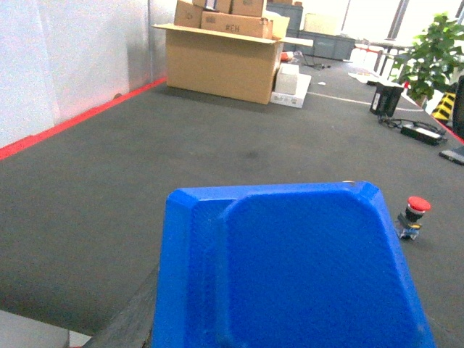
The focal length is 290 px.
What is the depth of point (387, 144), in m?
1.012
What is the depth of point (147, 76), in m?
1.287
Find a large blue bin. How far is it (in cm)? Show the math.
Pixel: (283, 239)
Opposite edges: (160, 264), (406, 264)
Apparent size = 406 - 160 = 246 px
Physical size: about 5.5 cm
Distance from the camera = focal length * physical size / apparent size = 290 * 5.5 / 246 = 6.5 cm
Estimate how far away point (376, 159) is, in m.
0.896
